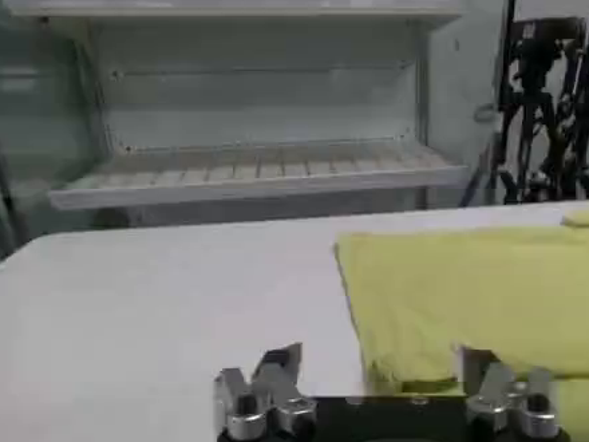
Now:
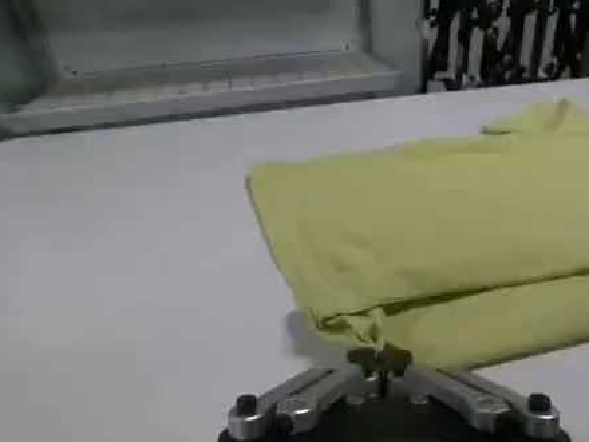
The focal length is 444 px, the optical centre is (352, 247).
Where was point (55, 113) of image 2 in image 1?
[102, 192]
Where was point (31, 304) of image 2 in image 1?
out of view
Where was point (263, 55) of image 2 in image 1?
[316, 140]
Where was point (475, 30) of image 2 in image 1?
[541, 127]
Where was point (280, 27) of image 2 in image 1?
[336, 114]
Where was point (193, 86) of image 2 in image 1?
[244, 171]
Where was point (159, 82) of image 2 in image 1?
[211, 163]
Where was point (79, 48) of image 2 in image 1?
[136, 126]
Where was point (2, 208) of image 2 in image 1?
[19, 341]
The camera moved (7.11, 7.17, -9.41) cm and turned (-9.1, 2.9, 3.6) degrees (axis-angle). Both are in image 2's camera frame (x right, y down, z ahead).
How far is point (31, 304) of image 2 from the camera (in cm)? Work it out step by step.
Match in image 1: out of view, so can't triangulate
Depth ≈ 28.7 cm
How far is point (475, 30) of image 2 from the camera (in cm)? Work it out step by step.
Match in image 1: (541, 127)
Lens distortion: small
With the camera's turn undone = (541, 127) rotated by (9.1, -2.9, -3.6) degrees = (515, 39)
Shift in x = 515 - 475 = 40 px
Pixels from centre = 515 - 352 = 163 px
Depth = (focal length · move right - pixels from centre · move ahead) / shift = (444 · 7.11 - 163 · (-9.41)) / 40 = (3156.84 - (-1533.83)) / 40 = 4690.67 / 40 = 117.3 cm
